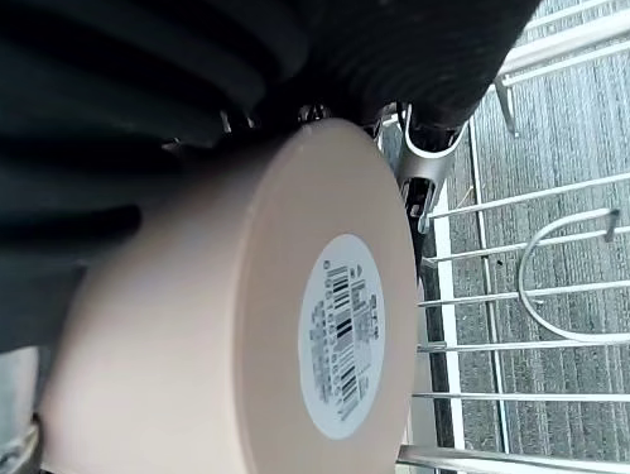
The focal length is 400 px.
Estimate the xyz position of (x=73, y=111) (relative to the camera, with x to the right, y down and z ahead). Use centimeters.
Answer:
(-2.6, -1.3, 4.5)

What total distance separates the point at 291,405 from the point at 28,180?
0.050 metres

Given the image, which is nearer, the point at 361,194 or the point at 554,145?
the point at 361,194

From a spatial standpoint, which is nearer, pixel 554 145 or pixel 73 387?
pixel 73 387

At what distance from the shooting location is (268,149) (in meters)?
0.071

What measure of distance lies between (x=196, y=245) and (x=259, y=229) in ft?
0.033

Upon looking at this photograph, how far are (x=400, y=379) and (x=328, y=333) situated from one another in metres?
0.043

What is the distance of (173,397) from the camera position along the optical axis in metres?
0.059

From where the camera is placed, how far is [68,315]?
0.065 metres

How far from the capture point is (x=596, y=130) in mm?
561

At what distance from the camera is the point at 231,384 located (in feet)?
0.184

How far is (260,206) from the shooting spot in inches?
2.50

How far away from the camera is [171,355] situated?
0.195ft

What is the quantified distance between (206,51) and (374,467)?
95mm

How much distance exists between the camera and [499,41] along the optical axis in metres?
0.075

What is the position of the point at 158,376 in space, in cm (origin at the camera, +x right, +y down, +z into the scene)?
(-2.4, 2.2, 6.0)

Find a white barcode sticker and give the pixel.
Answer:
(345, 336)

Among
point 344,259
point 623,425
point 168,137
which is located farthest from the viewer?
point 623,425
